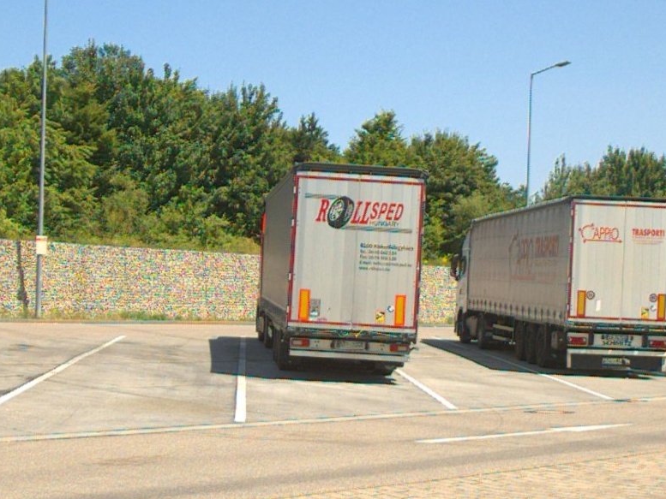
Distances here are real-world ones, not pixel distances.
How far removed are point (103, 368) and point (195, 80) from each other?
3368cm

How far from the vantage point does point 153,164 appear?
187 ft

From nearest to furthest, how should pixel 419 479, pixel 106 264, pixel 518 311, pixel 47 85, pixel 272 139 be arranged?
1. pixel 419 479
2. pixel 518 311
3. pixel 106 264
4. pixel 47 85
5. pixel 272 139

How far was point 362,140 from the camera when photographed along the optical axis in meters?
71.4

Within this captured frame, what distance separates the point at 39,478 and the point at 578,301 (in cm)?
2218

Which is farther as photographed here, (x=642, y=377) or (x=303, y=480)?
(x=642, y=377)

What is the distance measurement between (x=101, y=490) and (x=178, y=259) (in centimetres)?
4295

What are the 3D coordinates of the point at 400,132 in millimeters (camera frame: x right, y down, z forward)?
(3467, -5736, 71427)

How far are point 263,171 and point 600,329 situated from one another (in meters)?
30.6

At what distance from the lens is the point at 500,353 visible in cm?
3951

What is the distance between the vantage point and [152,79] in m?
57.6

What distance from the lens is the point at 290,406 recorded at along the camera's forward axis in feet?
69.2

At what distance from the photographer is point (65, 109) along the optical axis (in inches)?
2171

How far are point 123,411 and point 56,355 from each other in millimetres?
10975

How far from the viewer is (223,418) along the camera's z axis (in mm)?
18859

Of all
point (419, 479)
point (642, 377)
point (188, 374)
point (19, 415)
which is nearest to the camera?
point (419, 479)

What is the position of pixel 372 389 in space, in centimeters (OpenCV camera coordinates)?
(71, 242, 2495)

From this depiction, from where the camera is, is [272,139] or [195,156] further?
[272,139]

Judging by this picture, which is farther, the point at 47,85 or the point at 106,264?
the point at 47,85

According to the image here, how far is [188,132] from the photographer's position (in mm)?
58367

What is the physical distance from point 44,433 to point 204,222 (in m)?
42.3

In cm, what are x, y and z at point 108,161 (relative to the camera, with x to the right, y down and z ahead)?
(-911, -342, 5599)

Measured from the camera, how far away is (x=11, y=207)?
50926 millimetres
